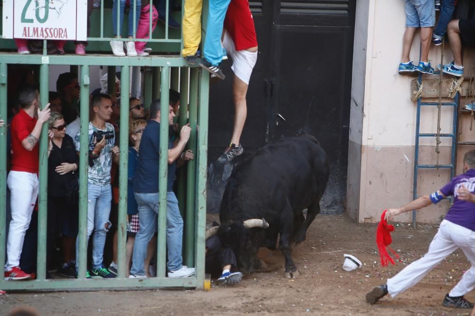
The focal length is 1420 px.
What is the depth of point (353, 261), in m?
16.641
